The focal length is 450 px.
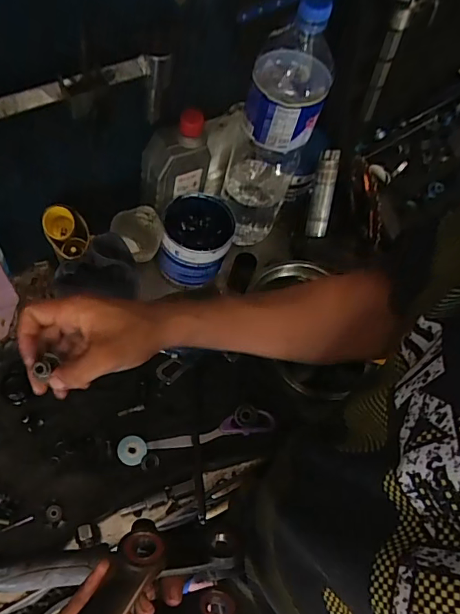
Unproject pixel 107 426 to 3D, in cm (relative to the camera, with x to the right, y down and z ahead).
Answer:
(-16.3, 16.0, 54.7)

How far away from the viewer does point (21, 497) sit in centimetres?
47.6

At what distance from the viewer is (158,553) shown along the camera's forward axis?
263 mm

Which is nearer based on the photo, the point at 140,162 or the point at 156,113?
the point at 156,113

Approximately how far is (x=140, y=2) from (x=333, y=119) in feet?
1.177

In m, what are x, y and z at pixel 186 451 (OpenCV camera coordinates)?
(-0.059, 0.188, 0.543)

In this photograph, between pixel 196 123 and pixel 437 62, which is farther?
pixel 437 62

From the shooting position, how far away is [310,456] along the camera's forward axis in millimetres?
363

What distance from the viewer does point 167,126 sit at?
0.625 meters

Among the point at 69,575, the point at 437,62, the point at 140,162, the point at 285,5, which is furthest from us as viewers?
the point at 437,62

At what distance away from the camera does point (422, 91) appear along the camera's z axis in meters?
0.859

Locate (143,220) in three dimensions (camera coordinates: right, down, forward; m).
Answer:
(-0.130, -0.113, 0.649)

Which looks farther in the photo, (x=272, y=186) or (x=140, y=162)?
(x=272, y=186)

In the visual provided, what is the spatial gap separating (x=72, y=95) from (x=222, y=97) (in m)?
0.271

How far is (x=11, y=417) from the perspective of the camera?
1.731 feet

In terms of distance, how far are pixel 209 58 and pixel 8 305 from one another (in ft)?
1.409

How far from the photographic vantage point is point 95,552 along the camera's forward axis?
43.3cm

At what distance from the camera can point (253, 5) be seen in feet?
1.842

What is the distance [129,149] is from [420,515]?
55.0cm

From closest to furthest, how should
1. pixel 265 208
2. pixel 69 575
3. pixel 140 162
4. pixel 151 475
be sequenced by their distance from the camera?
pixel 69 575 < pixel 151 475 < pixel 140 162 < pixel 265 208

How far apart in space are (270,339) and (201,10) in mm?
358

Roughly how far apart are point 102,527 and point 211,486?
14.4 centimetres

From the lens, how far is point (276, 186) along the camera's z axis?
0.742 meters
